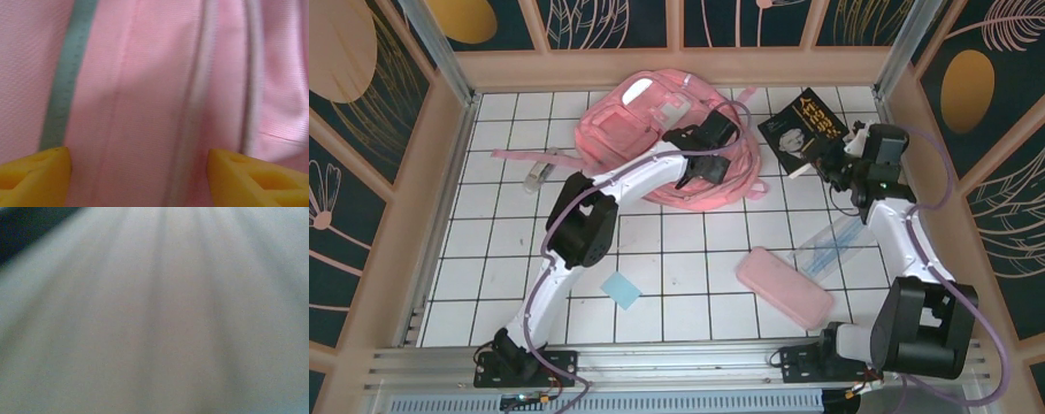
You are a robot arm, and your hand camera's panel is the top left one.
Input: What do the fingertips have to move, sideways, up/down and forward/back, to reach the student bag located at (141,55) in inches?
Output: Right: 0.1 inches / up: 1.5 inches / forward: 0.8 inches.
